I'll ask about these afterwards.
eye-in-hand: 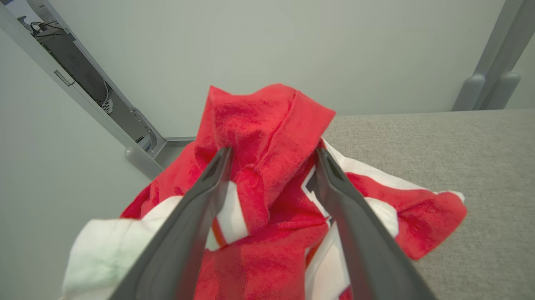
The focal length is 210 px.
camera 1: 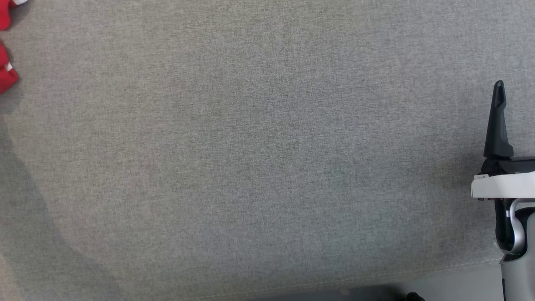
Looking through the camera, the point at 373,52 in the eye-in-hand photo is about forty-two centimetres away.
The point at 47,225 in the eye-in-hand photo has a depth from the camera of thirty-six centimetres.
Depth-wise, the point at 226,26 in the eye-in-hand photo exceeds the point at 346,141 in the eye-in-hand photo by twenty-two centimetres.
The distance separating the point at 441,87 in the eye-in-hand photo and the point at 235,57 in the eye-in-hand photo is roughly forty-seven centimetres.
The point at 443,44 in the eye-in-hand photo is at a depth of thirty-eight centimetres.
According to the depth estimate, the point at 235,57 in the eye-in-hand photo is forty-nine centimetres from the camera.
